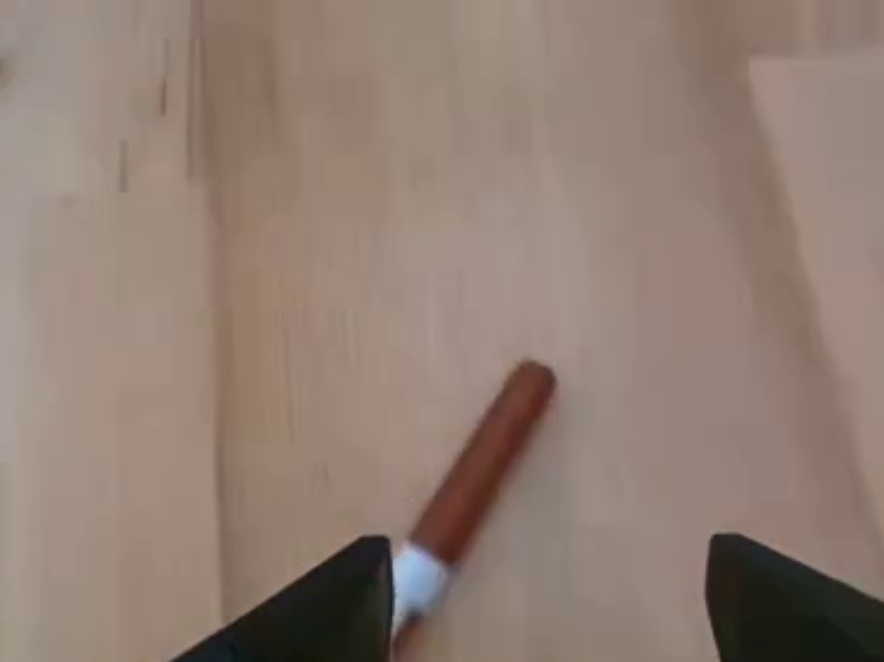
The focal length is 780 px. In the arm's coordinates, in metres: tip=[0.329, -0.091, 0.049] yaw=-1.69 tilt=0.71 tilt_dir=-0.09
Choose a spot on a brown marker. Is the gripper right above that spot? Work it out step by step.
Brown marker: pixel (449, 521)
Spot straight below the gripper: (544, 627)
Error right in the picture ≈ -0.020 m
Error up in the picture ≈ 0.021 m
Picture right, in the arm's axes = (cos(yaw), sin(yaw)) = (cos(-1.69), sin(-1.69)) = (-0.119, -0.993)
Picture up, in the arm's axes = (-sin(yaw), cos(yaw)) = (0.993, -0.119)
Move = error right · picture right + error up · picture up = -0.020 · (-0.119, -0.993) + 0.021 · (0.993, -0.119) = (0.023, 0.017) m
New position = tip + move = (0.329, -0.091) + (0.023, 0.017) = (0.352, -0.074) m
Distance to move = √(0.023² + 0.017²) = 0.029 m
Lined up (within 0.02 m)? 0.029 ≥ 0.02, so no
